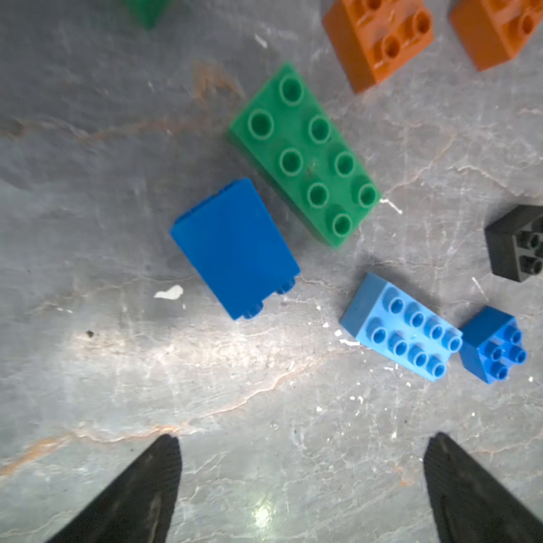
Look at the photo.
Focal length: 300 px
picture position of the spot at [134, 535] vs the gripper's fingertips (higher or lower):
Lower.
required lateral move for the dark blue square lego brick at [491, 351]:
Right.
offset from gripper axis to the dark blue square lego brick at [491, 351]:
Right: 0.114 metres, down: 0.032 metres.
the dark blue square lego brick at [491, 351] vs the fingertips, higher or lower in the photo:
Higher.
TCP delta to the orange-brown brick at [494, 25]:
Right: 0.086 metres, up: 0.119 metres, forward: 0.103 metres.
